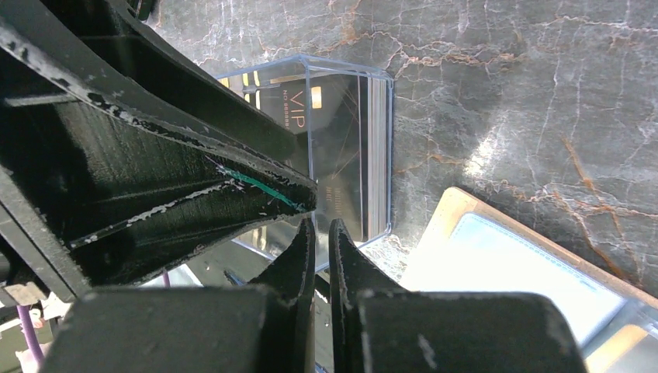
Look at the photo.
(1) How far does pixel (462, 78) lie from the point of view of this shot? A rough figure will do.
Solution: 15 centimeters
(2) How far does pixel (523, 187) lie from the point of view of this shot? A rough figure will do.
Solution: 14 centimeters
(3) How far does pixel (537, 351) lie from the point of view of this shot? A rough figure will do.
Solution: 3 centimeters
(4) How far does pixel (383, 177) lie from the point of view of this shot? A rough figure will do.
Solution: 18 centimeters
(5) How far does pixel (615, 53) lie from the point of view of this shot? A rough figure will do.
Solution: 11 centimeters
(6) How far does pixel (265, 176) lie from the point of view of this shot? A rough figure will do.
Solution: 12 centimeters
